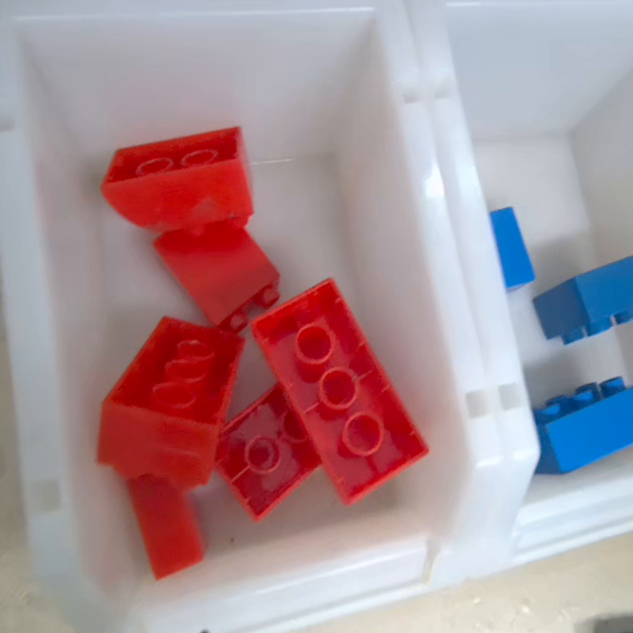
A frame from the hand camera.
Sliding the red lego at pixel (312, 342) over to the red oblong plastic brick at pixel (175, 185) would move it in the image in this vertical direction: up.
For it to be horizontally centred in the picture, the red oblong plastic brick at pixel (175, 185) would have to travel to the right.
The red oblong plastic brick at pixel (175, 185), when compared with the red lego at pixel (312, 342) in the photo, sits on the left.
